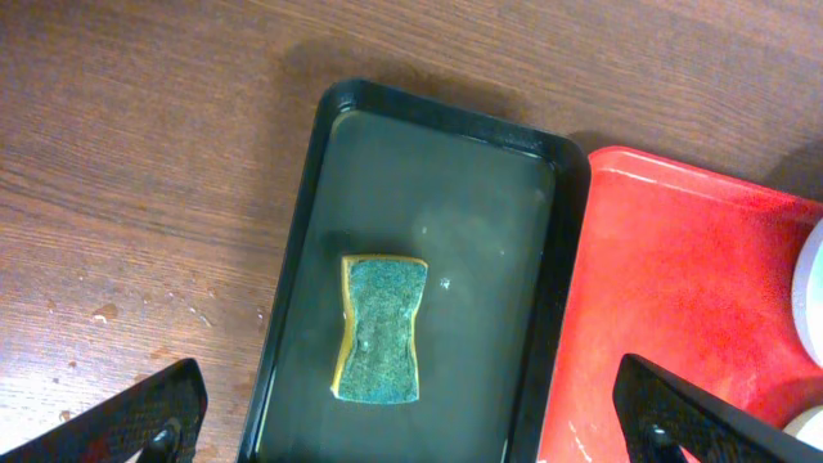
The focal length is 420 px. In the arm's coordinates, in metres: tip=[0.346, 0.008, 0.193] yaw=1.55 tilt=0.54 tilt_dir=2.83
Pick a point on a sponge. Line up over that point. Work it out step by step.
Sponge: at (383, 278)
Where the gripper would land: (363, 301)
Offset right in the picture ≈ 0.013 m
Offset up in the picture ≈ 0.015 m
Picture right, in the arm's axes = (cos(yaw), sin(yaw)) = (cos(1.55), sin(1.55)) = (0.021, 1.000)
Picture up, in the arm's axes = (-sin(yaw), cos(yaw)) = (-1.000, 0.021)
Move = offset right × picture right + offset up × picture up = 0.013 × (0.021, 1.000) + 0.015 × (-1.000, 0.021) = (-0.015, 0.013) m
Goal = tip + move = (0.346, 0.008) + (-0.015, 0.013) = (0.331, 0.021) m
Length of the move = √((-0.015)² + 0.013²) = 0.01985 m
Lined up to begin with (within 0.02 m)? 0.01985 < 0.02, so yes
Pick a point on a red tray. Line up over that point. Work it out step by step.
Red tray: at (692, 237)
Where the gripper would land: (363, 301)
Offset right in the picture ≈ 0.274 m
Offset up in the picture ≈ 0.049 m
Picture right, in the arm's axes = (cos(yaw), sin(yaw)) = (cos(1.55), sin(1.55)) = (0.021, 1.000)
Picture up, in the arm's axes = (-sin(yaw), cos(yaw)) = (-1.000, 0.021)
Move = offset right × picture right + offset up × picture up = 0.274 × (0.021, 1.000) + 0.049 × (-1.000, 0.021) = (-0.043, 0.275) m
Goal = tip + move = (0.346, 0.008) + (-0.043, 0.275) = (0.303, 0.283) m
Length of the move = √((-0.043)² + 0.275²) = 0.278 m
Lined up to begin with (within 0.02 m)? 0.278 ≥ 0.02, so no
